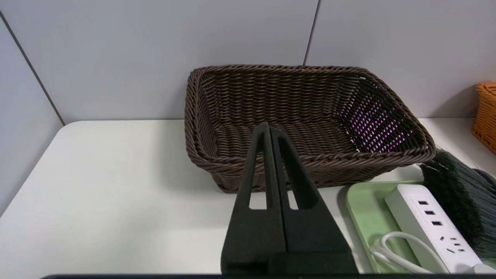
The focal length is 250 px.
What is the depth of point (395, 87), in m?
0.45
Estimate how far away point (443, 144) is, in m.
0.45
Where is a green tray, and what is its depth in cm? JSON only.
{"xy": [374, 221], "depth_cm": 32.4}
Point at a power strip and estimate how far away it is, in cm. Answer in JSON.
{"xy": [422, 220], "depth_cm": 29.2}
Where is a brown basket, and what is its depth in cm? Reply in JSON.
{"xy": [355, 132], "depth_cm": 41.8}
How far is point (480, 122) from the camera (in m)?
0.46
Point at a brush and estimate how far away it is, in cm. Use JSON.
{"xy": [460, 185], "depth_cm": 30.6}
